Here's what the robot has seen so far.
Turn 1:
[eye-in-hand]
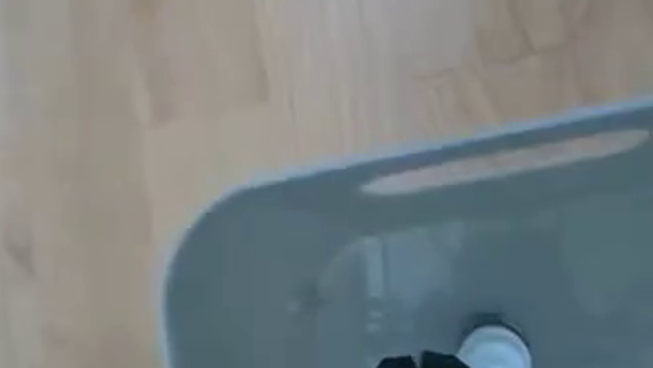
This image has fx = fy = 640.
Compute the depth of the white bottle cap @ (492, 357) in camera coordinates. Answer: 15.6 centimetres
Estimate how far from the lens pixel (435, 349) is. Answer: 17.4 centimetres
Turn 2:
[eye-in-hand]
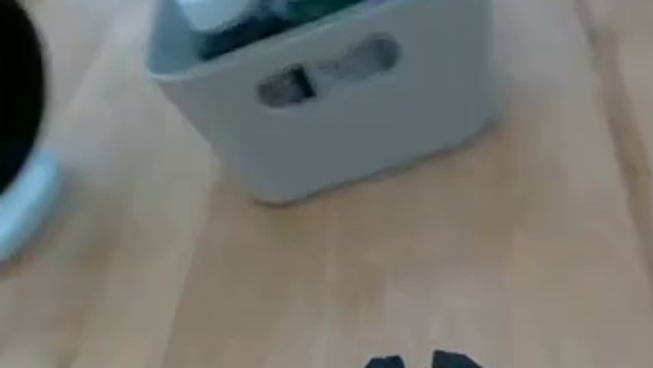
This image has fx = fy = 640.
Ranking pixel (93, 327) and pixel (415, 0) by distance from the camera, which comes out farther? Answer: pixel (93, 327)
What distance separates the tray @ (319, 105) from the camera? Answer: 25.6 centimetres
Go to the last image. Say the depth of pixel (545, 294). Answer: 21.4 centimetres
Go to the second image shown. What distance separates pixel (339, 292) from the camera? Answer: 24.7 centimetres
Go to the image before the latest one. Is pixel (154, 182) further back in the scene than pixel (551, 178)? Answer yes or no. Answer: yes
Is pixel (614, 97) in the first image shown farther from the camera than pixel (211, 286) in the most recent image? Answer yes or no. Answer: no
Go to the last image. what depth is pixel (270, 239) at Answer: 28.3 centimetres
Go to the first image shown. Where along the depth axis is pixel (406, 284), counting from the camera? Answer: 17.8 centimetres
